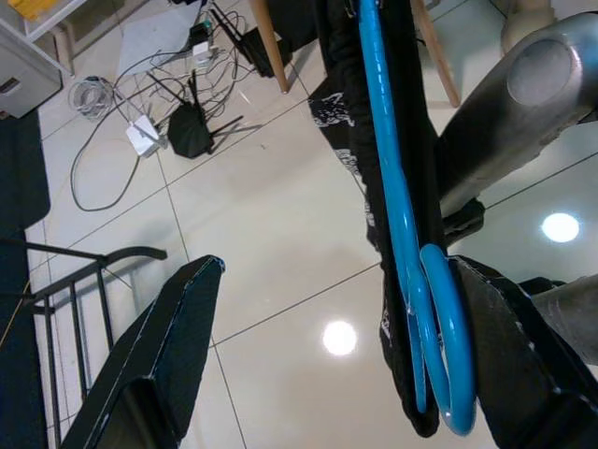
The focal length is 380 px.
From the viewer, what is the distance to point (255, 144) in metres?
1.170

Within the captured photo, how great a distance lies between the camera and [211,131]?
4.058 feet

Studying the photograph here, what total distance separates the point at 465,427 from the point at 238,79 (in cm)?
131.3

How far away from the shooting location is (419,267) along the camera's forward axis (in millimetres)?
124

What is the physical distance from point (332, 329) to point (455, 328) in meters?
0.879

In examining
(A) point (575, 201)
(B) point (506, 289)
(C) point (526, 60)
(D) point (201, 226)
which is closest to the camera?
(B) point (506, 289)

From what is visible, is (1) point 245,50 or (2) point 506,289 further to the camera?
(1) point 245,50

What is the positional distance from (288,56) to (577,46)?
1.060 meters

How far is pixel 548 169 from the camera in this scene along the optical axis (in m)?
0.841

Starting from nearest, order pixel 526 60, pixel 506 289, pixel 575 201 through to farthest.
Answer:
1. pixel 506 289
2. pixel 526 60
3. pixel 575 201

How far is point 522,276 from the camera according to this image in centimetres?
81.0

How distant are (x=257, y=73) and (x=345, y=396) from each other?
100.8cm

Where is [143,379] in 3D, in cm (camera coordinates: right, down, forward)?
(-2.8, 2.7, 6.6)

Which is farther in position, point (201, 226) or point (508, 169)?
point (201, 226)

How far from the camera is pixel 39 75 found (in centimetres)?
145.5

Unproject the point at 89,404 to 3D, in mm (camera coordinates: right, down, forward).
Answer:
(-36, 31, 63)

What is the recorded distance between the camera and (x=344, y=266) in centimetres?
97.2

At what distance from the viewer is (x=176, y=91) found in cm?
134.1

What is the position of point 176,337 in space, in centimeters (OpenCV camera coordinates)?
(-2.6, 2.3, 7.6)

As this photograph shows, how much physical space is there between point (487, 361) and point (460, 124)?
364 mm

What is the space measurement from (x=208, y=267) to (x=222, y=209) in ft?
3.453

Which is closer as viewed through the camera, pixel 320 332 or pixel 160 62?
pixel 320 332

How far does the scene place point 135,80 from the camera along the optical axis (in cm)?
141.7
